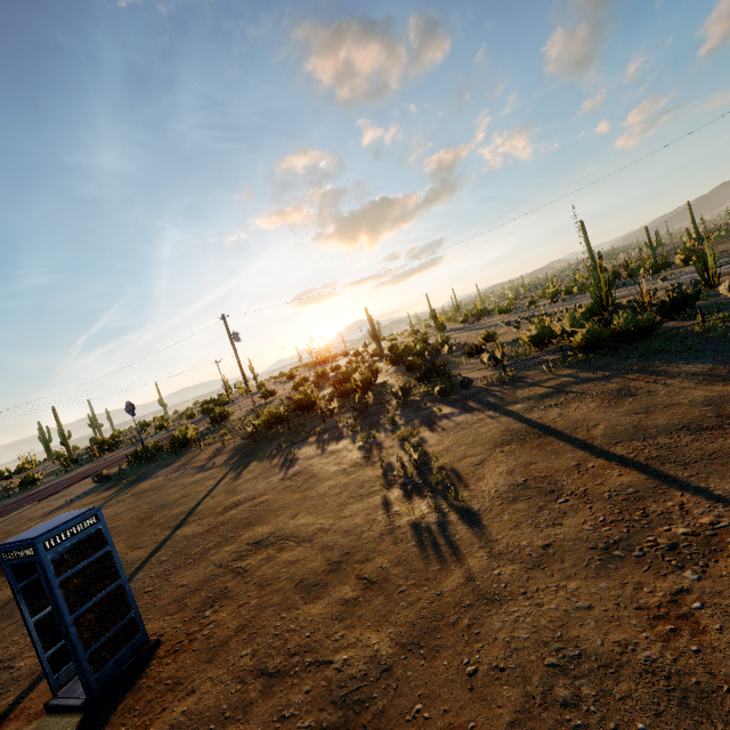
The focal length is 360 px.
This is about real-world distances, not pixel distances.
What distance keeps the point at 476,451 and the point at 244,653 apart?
730cm

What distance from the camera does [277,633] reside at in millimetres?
5758

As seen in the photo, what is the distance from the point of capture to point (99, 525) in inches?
242

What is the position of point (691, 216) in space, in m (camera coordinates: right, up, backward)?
(48.51, 22.10, -54.19)

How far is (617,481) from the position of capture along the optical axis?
6.84m

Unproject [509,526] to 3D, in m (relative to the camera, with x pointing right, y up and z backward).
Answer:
(2.60, -2.91, -6.57)

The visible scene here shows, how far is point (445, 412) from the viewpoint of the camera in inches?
613

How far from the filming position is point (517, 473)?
8352 mm

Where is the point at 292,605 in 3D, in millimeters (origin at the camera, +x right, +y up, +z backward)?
(-1263, -4186, -6363)

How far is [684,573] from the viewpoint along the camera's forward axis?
14.9 feet

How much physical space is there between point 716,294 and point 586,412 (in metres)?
19.5

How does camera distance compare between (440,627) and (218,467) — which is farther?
(218,467)

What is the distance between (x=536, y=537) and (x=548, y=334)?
18.7 m

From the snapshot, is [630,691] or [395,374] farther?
[395,374]

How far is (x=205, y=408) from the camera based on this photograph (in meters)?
55.7

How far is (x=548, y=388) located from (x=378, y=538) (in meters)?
9.99

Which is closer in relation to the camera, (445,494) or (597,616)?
(597,616)

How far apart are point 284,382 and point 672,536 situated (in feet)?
251

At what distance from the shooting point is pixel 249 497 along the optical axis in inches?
500

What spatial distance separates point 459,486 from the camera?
8703mm

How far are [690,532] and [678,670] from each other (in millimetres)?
2328

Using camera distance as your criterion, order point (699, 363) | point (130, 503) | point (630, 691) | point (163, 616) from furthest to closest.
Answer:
1. point (130, 503)
2. point (699, 363)
3. point (163, 616)
4. point (630, 691)

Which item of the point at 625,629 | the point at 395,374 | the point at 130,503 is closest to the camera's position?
the point at 625,629
